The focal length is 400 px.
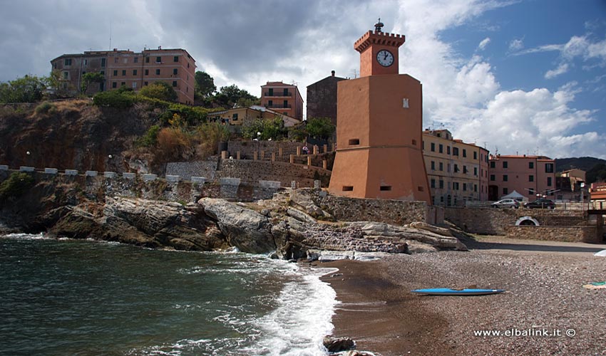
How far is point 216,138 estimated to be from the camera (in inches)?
1561

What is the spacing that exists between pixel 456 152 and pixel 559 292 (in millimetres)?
34198

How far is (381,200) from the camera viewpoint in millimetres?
24547

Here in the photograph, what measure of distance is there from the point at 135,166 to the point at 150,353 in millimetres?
36727

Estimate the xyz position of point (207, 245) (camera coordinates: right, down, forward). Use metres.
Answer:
(-6.00, 4.24, 24.98)

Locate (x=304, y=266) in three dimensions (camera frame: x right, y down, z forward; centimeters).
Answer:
(5, 416, 1858)

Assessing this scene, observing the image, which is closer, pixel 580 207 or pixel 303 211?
pixel 303 211

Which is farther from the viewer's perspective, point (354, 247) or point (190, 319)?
point (354, 247)

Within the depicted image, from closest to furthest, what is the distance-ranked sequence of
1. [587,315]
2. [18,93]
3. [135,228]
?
[587,315] → [135,228] → [18,93]

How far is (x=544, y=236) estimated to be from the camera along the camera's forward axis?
28938 millimetres

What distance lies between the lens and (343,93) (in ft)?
93.9

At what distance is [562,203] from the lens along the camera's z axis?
108 feet

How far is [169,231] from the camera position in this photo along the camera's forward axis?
2600cm

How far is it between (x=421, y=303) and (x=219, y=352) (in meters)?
5.69

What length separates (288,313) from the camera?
10812mm

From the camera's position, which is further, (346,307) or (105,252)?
(105,252)

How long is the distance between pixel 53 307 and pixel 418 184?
21931mm

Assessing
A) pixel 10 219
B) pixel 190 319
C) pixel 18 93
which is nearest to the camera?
pixel 190 319

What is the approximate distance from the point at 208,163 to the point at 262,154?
16.8 feet

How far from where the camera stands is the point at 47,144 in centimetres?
4488

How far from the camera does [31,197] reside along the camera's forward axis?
34031mm

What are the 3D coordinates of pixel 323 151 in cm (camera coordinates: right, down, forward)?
(202, -265, 3938)

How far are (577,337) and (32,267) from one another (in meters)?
20.5
